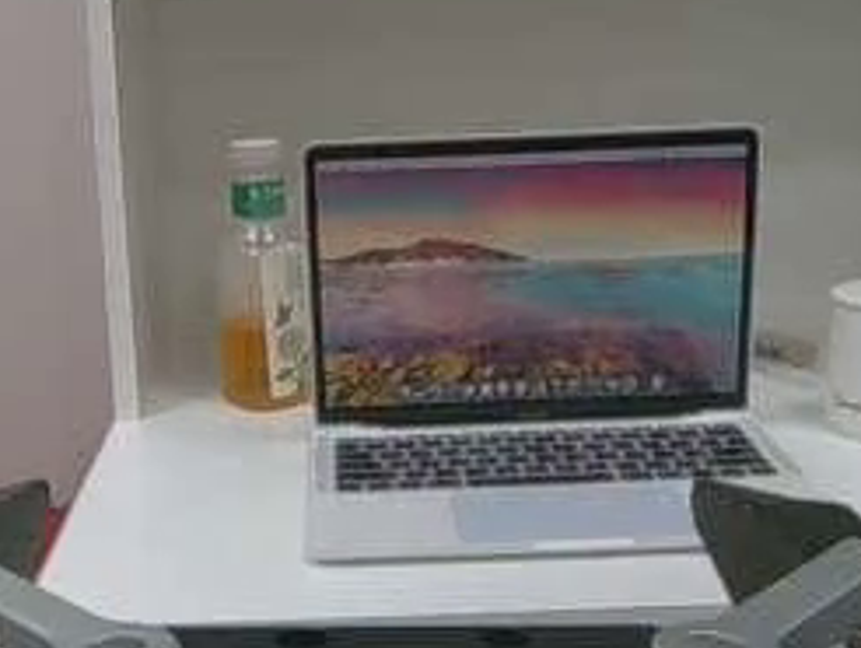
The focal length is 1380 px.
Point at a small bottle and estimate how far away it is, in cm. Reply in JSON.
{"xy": [264, 267], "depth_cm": 102.8}
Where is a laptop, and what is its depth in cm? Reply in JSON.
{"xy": [526, 295], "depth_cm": 93.6}
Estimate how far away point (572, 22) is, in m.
1.226
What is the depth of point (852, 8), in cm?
121.9
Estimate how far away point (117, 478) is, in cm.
91.5
